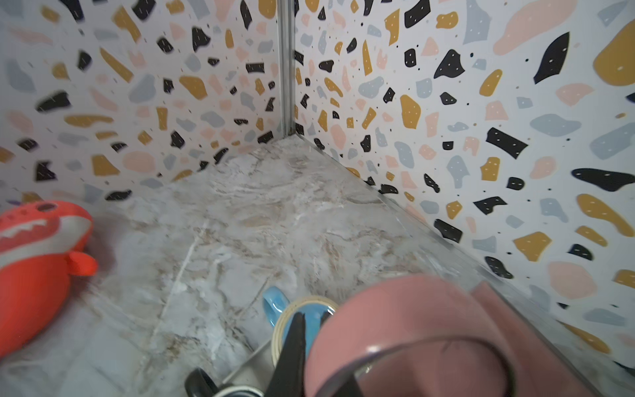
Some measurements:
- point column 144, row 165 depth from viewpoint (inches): 20.9
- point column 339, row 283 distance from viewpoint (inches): 14.9
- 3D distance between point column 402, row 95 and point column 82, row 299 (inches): 24.6
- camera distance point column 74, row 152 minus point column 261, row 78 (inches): -6.7
